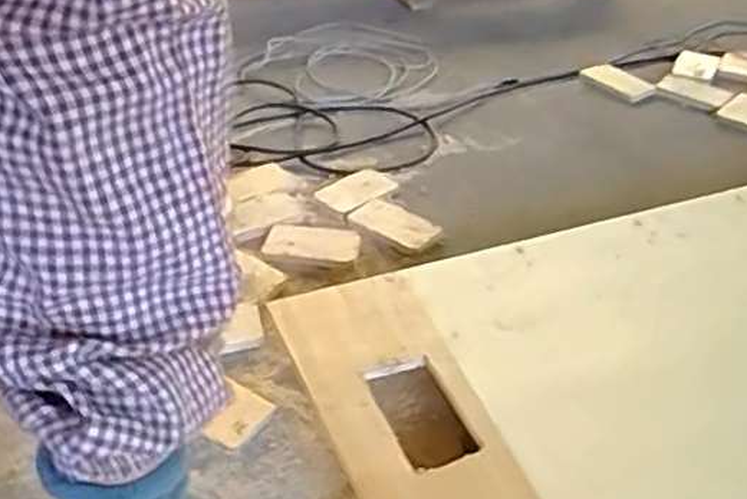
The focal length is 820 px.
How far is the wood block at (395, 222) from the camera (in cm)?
130.7
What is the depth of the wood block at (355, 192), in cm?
137.9
